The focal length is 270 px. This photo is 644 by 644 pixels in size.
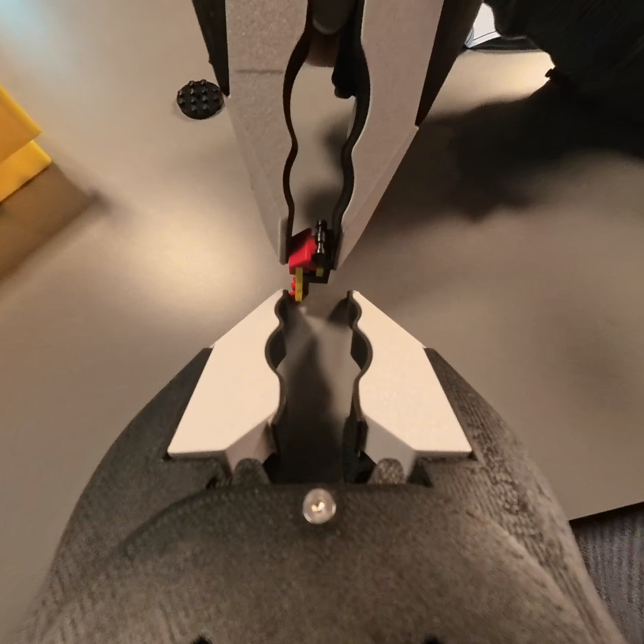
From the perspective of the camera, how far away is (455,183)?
0.178 meters

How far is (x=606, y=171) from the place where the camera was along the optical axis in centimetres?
18.1

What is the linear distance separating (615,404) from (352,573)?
176 millimetres

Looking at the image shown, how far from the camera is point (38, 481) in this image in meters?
0.126

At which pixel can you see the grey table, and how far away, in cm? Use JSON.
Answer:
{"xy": [139, 244], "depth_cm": 16.2}

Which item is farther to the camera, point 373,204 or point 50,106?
point 50,106

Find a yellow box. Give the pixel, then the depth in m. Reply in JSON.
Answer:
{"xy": [17, 139], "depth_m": 0.144}

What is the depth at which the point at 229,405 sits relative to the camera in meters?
0.074

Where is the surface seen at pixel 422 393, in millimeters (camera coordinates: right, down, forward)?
(29, 21, 78)

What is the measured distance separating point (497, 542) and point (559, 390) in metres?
0.134

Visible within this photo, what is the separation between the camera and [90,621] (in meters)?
0.038

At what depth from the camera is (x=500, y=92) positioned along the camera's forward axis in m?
0.200

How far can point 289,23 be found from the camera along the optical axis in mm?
83

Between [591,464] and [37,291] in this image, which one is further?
[37,291]

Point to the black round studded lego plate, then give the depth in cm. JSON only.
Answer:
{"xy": [199, 99], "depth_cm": 19.1}

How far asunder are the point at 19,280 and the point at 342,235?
0.187 meters

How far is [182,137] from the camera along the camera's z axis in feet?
0.610

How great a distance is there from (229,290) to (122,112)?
0.161 meters

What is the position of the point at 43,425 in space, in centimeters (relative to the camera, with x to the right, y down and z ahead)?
(-13.7, 5.1, 13.3)

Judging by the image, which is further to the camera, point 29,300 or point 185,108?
point 185,108
